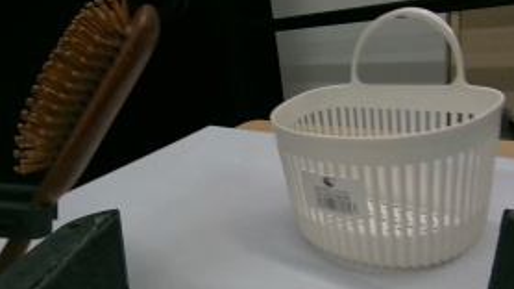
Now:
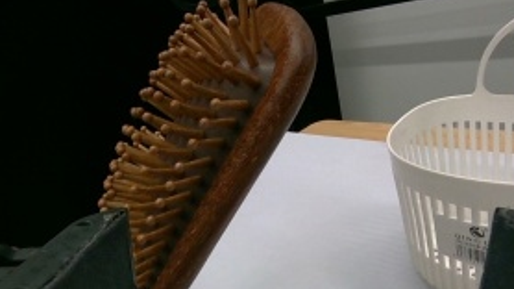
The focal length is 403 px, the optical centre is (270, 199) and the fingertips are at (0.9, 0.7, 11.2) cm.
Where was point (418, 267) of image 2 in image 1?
[299, 226]
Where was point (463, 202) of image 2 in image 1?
[317, 157]
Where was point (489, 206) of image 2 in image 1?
[334, 158]
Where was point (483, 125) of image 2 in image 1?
[358, 110]
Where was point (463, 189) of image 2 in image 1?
[315, 145]
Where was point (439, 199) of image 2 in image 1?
[301, 156]
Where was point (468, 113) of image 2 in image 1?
[347, 100]
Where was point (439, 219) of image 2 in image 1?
[303, 174]
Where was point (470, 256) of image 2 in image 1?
[326, 205]
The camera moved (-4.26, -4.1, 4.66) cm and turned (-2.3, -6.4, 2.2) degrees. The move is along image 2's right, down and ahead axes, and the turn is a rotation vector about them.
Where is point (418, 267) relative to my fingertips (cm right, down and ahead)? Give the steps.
In image 1: (299, 226)
Lens distortion: small
Without the rotation = (299, 226) rotated by (2.3, 6.4, -2.2) degrees = (345, 208)
Parallax in x = 345 - 418 = -73 px
Pixels from centre = 345 - 270 = 75 px
Depth = (focal length · move right - pixels from centre · move ahead) / parallax = (403 · (-4.26) - 75 · 4.66) / (-73) = (-1716.78 - 349.5) / (-73) = -2066.28 / (-73) = 28.3 cm
Right of the camera = (x - centre x) · depth / focal length = (418 - 270) · 28.3 / 403 = 10.4 cm
Down from the camera = (y - centre y) · depth / focal length = (267 - 199) · 28.3 / 403 = 4.8 cm
From the fingertips = (right, down, depth) - fingertips = (10.4, 4.8, 28.3) - (0.9, 0.7, 11.2) = (9.5, 4.1, 17.1) cm
Between the fingers? no
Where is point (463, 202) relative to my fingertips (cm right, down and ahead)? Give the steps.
In image 1: (317, 157)
Lens distortion: small
Without the rotation = (317, 157) rotated by (2.3, 6.4, -2.2) degrees = (362, 137)
Parallax in x = 362 - 463 = -101 px
Pixels from centre = 362 - 270 = 92 px
Depth = (focal length · move right - pixels from centre · move ahead) / parallax = (403 · (-4.26) - 92 · 4.66) / (-101) = (-1716.78 - 428.72) / (-101) = -2145.5 / (-101) = 21.2 cm
Right of the camera = (x - centre x) · depth / focal length = (463 - 270) · 21.2 / 403 = 10.2 cm
Down from the camera = (y - centre y) · depth / focal length = (202 - 199) · 21.2 / 403 = 0.2 cm
From the fingertips = (right, down, depth) - fingertips = (10.2, 0.2, 21.2) - (0.9, 0.7, 11.2) = (9.3, -0.5, 10.0) cm
Between the fingers? no
